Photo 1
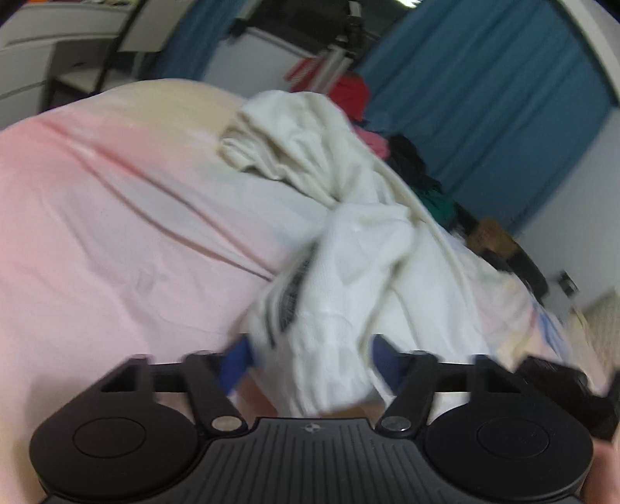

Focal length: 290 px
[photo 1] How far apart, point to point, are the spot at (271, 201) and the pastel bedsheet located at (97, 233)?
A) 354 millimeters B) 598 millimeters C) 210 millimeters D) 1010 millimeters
C
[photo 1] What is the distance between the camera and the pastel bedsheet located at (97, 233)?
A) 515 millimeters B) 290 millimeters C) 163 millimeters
C
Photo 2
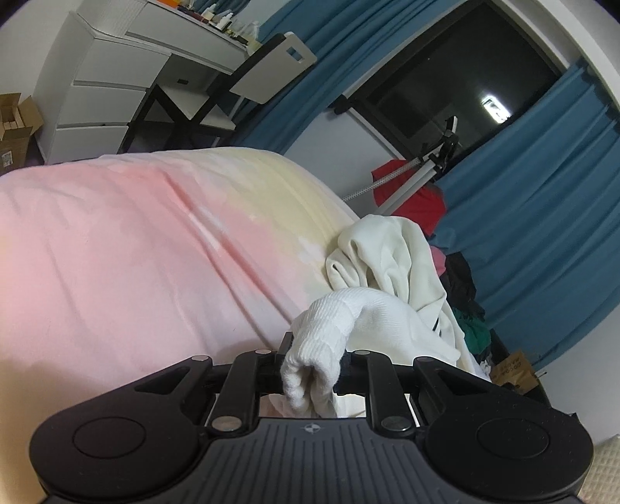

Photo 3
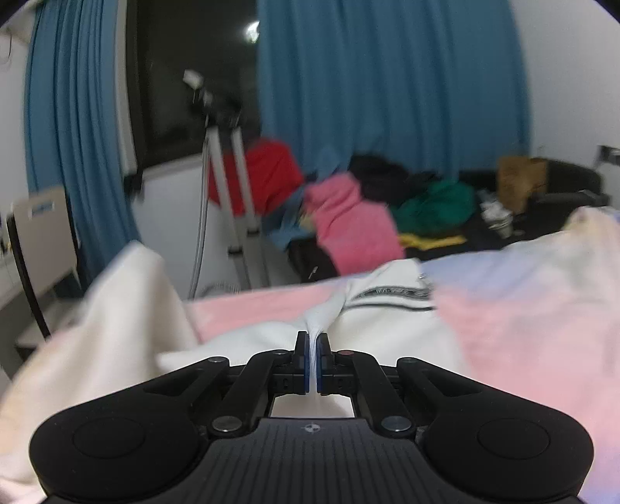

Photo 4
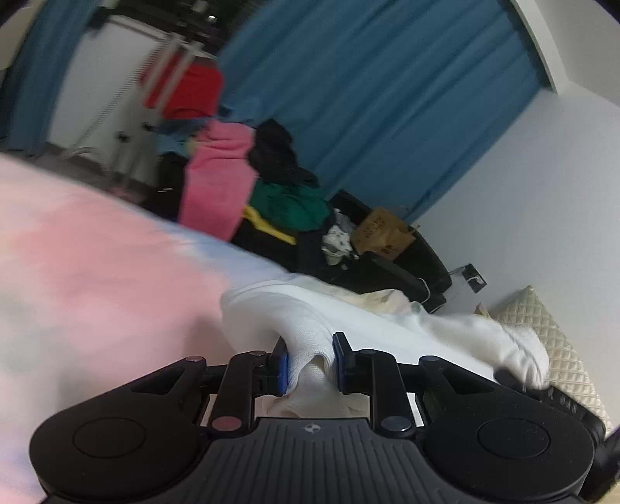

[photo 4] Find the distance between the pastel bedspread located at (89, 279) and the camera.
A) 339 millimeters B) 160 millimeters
A
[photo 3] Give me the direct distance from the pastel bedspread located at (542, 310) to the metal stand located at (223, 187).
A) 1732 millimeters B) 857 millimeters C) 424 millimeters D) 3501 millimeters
B
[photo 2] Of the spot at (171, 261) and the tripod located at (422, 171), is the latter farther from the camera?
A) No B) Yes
B
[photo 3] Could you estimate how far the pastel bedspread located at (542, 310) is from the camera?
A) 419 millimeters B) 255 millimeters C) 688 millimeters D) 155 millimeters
B
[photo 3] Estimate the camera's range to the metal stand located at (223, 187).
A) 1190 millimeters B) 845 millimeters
B
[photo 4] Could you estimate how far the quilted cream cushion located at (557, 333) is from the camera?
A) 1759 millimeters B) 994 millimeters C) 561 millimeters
B
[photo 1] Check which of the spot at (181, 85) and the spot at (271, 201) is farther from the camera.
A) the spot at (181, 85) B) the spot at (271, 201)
A
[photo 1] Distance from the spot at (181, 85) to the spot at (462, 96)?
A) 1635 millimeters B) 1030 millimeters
A
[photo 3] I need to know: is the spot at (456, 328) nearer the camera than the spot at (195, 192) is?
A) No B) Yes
B
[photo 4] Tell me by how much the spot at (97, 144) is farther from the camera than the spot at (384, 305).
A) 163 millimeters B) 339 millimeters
B
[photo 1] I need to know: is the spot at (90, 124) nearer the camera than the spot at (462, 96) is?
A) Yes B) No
A
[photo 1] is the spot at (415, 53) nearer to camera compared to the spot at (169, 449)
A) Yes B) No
B
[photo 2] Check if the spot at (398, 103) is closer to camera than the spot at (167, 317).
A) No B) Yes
A
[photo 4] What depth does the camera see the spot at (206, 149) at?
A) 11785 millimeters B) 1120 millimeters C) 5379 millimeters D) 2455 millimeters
B
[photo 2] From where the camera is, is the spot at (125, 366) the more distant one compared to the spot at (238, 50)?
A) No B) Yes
A
